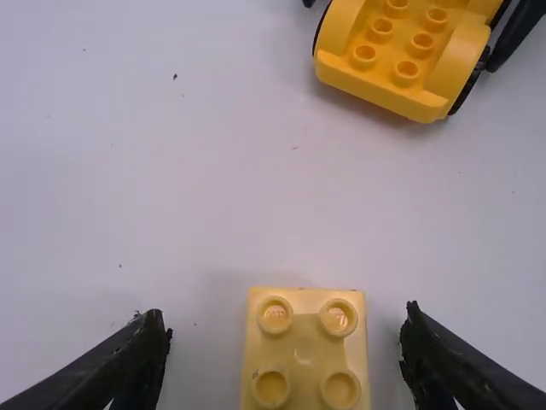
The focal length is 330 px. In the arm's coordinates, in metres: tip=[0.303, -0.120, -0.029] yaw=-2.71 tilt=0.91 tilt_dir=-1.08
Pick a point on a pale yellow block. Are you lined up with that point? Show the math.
Pale yellow block: at (306, 350)
Spot straight below the gripper: (282, 329)
Offset right in the image ≈ 0.007 m
Offset up in the image ≈ -0.006 m
Image right, in the arm's axes = (cos(yaw), sin(yaw)) = (cos(-2.71), sin(-2.71)) = (-0.908, -0.418)
Image up, in the arm's axes = (-sin(yaw), cos(yaw)) = (0.418, -0.908)
Move = offset right * image right + offset up * image up = 0.007 * (-0.908, -0.418) + (-0.006) * (0.418, -0.908) = (-0.009, 0.003) m
Goal = tip + move = (0.303, -0.120) + (-0.009, 0.003) = (0.294, -0.117) m
Distance to move = sqrt((-0.009)^2 + 0.003^2) = 0.009 m
Lined up (within 0.02 m)? 0.009 < 0.02, so yes
